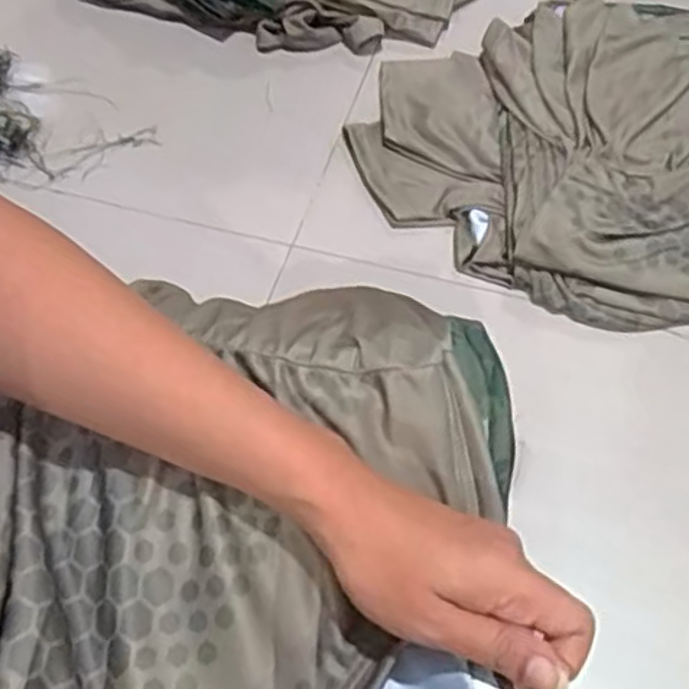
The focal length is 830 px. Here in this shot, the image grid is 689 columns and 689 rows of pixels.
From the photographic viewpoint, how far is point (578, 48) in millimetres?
799

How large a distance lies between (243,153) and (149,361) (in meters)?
0.45

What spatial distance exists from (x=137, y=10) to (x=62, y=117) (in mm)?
182

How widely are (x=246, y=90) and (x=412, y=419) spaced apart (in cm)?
53.8

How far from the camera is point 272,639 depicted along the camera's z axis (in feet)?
1.46

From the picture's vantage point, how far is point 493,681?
41.4 centimetres

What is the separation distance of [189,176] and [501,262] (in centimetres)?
31.8

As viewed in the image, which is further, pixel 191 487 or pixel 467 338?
pixel 467 338

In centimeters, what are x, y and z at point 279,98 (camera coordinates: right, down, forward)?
(-7.0, -26.5, 87.2)

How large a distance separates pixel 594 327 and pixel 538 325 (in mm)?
46

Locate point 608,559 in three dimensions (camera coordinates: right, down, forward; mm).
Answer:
(193, 155, 631)

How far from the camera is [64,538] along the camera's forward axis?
1.527ft

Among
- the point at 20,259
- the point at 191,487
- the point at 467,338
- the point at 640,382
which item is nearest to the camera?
the point at 20,259

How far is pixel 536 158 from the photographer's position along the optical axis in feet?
2.53

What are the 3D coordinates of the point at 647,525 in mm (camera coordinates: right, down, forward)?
(225, 132, 641)

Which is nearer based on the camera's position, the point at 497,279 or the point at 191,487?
the point at 191,487

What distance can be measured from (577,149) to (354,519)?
48.2 centimetres

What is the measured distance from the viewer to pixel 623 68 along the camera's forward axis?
790 mm

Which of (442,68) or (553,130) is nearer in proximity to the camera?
(553,130)

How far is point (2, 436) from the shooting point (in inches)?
18.46

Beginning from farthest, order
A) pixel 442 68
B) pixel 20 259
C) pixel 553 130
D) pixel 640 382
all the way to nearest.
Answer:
pixel 442 68
pixel 553 130
pixel 640 382
pixel 20 259

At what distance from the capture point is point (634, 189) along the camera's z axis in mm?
746

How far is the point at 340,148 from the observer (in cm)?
82.3
